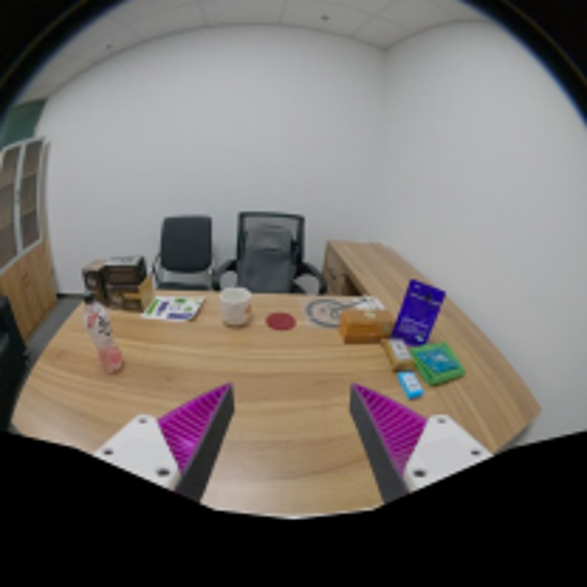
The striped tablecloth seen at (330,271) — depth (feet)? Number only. can't see any striped tablecloth
